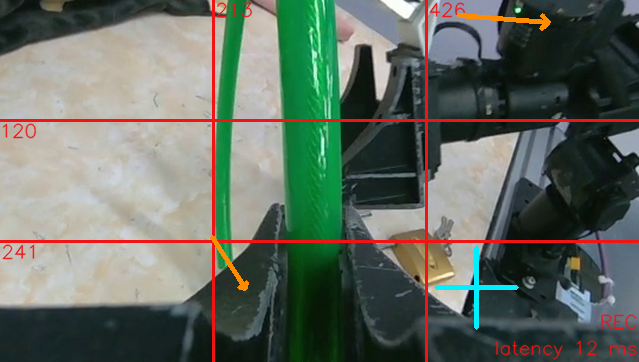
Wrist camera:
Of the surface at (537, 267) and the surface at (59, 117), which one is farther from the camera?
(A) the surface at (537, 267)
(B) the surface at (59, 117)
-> (A) the surface at (537, 267)
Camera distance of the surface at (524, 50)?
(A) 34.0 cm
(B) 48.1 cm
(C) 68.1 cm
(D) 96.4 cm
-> (A) 34.0 cm
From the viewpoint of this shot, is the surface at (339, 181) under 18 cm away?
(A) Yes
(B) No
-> (A) Yes
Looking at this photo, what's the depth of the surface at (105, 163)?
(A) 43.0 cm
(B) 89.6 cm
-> (A) 43.0 cm
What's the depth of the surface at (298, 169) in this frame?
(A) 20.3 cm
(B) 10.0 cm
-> (B) 10.0 cm
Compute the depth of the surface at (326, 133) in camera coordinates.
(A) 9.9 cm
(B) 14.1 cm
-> (A) 9.9 cm
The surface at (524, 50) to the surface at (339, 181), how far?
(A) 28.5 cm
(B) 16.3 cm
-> (A) 28.5 cm
